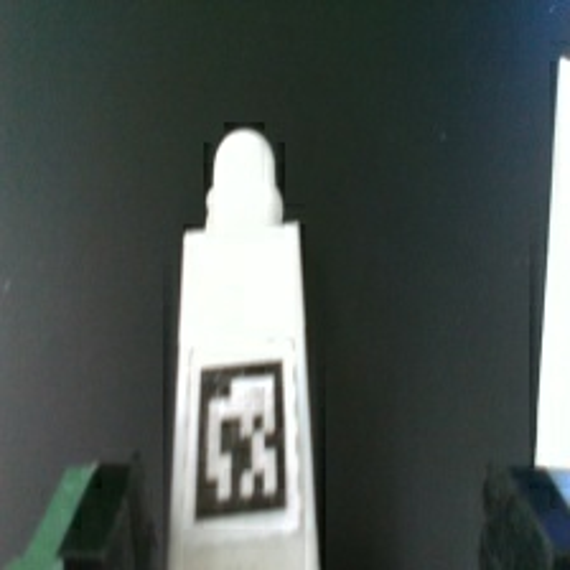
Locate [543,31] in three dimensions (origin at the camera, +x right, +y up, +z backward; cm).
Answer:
(11.9, 6.6, -18.9)

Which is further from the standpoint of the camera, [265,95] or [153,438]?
[265,95]

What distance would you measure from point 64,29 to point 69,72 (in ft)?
0.057

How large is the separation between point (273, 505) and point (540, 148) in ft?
0.469

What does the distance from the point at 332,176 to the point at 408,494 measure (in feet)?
0.234

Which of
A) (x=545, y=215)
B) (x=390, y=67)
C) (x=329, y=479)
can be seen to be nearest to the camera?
(x=329, y=479)

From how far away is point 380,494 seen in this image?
0.117 meters

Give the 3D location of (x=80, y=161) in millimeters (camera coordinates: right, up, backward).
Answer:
(-80, 25, -154)

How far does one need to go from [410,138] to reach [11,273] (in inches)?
5.89

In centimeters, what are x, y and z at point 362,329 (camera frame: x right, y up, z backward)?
(2.5, -0.9, -13.5)

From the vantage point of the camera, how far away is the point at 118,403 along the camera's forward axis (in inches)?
4.87

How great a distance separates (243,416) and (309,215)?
0.067 m

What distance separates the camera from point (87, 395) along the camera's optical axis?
124mm

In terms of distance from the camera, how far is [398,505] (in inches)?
4.60

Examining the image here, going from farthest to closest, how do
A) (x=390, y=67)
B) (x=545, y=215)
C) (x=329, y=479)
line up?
(x=390, y=67)
(x=545, y=215)
(x=329, y=479)

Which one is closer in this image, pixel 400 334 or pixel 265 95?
pixel 400 334

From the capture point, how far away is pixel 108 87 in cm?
16.7

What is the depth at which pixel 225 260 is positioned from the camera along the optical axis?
0.356 ft

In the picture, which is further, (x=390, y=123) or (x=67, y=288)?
(x=390, y=123)

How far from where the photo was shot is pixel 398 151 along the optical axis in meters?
0.161

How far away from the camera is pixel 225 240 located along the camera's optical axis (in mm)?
111

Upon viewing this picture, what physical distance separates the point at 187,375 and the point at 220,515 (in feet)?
0.070

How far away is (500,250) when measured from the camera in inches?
5.79
